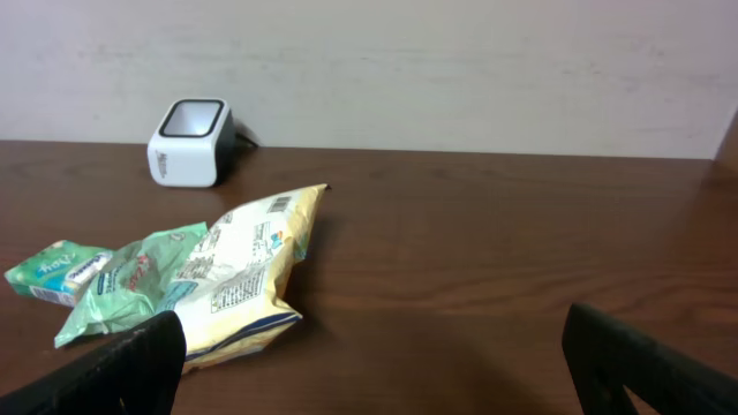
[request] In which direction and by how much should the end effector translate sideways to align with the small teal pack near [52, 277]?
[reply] left: 260 mm
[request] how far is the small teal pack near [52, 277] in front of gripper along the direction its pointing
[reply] 180 mm
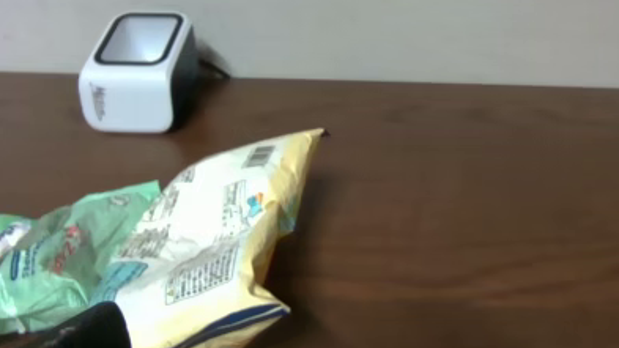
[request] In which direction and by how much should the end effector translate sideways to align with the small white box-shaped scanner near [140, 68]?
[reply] left: 220 mm
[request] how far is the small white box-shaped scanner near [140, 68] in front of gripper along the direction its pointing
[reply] 389 mm
